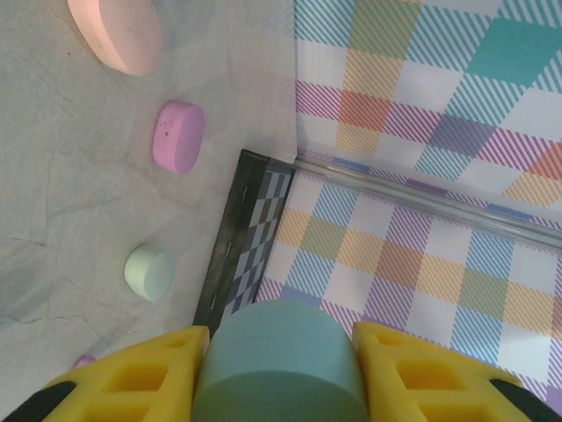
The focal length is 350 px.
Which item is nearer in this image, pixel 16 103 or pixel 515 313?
pixel 16 103

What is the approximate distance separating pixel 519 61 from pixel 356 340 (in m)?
0.535

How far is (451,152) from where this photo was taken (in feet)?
2.139

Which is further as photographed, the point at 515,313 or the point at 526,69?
the point at 515,313

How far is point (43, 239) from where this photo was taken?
0.209 m

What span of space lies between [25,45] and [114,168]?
0.097m

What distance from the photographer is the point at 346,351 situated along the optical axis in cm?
7.5

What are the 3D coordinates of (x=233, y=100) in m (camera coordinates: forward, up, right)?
(0.395, 0.128, -0.049)

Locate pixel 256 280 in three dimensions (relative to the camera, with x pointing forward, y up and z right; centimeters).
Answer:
(62.9, -12.5, -3.5)

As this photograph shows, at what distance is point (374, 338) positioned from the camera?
0.250 ft

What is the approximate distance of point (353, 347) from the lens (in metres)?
0.082

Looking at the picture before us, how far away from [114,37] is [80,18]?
0.017 metres

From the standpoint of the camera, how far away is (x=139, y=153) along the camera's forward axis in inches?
10.54

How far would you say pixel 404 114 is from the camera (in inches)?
24.27

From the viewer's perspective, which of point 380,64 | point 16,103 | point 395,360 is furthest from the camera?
point 380,64

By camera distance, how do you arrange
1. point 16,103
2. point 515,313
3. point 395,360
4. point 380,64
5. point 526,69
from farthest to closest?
point 515,313, point 380,64, point 526,69, point 16,103, point 395,360

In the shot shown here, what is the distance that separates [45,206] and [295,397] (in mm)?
201

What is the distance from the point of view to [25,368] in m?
0.228

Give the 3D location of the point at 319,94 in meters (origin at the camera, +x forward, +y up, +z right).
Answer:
(0.649, 0.222, 0.081)

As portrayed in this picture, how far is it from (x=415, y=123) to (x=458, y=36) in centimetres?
18.2

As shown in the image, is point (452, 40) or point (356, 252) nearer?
point (452, 40)

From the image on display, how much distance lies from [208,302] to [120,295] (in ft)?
0.657

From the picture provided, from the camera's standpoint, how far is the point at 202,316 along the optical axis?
498 mm
